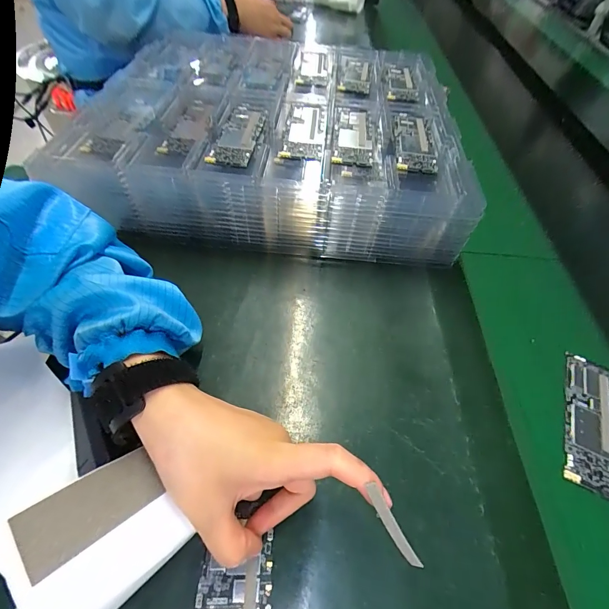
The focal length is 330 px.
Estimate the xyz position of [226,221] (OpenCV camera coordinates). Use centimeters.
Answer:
(-8.1, -8.6, 34.5)

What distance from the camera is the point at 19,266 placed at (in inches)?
9.98

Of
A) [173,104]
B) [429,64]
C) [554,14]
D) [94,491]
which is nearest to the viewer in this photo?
[94,491]

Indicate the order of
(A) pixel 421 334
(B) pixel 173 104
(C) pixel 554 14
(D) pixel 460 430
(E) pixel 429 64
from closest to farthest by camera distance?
(D) pixel 460 430 < (A) pixel 421 334 < (B) pixel 173 104 < (E) pixel 429 64 < (C) pixel 554 14

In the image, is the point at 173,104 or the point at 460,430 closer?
the point at 460,430

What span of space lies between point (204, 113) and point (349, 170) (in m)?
0.216

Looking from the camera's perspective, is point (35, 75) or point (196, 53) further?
point (35, 75)

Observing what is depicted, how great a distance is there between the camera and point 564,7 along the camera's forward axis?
108.6 centimetres

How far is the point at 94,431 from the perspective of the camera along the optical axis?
22.2 centimetres

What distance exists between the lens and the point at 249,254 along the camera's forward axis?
1.231 ft

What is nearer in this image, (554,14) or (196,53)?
(196,53)

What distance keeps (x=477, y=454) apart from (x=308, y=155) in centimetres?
32.9

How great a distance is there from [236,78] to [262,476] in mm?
541

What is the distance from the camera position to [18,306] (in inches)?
9.53

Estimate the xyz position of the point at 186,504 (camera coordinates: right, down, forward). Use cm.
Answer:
(-6.7, 11.4, 18.7)

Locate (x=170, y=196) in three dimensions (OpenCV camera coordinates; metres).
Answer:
(-0.134, -0.108, 0.329)

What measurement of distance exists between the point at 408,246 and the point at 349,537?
26.2 centimetres

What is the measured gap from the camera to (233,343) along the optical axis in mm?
301

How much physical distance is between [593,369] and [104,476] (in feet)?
1.353

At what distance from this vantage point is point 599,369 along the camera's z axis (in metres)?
0.313

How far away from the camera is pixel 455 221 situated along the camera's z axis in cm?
31.8

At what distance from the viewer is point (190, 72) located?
1.579 ft

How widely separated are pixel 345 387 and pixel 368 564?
121 mm
